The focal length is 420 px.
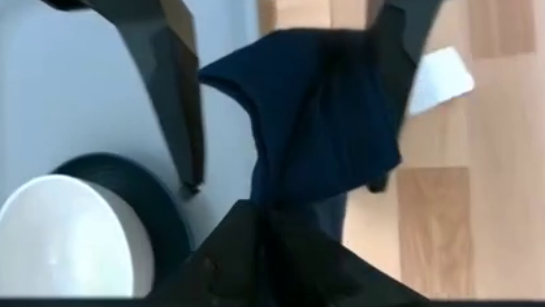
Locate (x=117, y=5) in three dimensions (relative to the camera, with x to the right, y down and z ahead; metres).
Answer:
(-0.046, -0.044, 0.120)

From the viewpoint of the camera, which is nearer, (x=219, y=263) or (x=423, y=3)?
(x=219, y=263)

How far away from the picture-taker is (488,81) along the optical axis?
12.08 inches

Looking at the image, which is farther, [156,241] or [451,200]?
[156,241]

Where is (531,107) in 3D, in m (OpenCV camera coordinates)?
(0.171, -0.031, 0.299)

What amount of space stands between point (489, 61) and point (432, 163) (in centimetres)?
8.0

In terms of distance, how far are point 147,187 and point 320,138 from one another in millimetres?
280

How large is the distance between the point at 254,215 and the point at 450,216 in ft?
0.823

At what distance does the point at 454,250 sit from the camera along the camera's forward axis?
1.009ft

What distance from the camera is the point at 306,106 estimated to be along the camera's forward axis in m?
0.113

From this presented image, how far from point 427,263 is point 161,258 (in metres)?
0.209

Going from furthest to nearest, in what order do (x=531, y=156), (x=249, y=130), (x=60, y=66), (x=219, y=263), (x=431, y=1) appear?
(x=60, y=66)
(x=249, y=130)
(x=531, y=156)
(x=431, y=1)
(x=219, y=263)

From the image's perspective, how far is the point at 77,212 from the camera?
35.6 cm

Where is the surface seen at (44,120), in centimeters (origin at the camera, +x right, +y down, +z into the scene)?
(-24.5, -3.5, 42.7)

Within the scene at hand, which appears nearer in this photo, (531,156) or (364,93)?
(364,93)

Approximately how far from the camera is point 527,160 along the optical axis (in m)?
0.298

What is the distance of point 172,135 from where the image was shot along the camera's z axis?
12.9 centimetres

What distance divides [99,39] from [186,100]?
1.097ft

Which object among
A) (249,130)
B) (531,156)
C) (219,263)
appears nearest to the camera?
(219,263)

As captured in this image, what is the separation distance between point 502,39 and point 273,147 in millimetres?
267

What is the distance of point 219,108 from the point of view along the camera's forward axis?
1.200 ft

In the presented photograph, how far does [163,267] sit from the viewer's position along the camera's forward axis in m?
0.356

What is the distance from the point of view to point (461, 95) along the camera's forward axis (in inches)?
12.25
